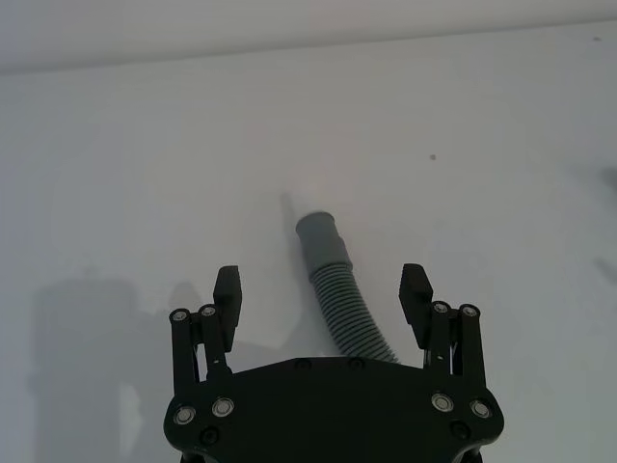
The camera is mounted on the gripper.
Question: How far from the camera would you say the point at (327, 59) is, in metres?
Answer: about 0.385 metres

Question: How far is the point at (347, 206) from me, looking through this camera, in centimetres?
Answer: about 29.2 centimetres

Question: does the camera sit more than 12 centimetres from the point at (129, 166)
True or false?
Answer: true

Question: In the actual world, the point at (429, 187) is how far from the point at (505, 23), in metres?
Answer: about 0.274 metres

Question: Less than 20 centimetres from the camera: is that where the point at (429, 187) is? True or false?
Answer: false

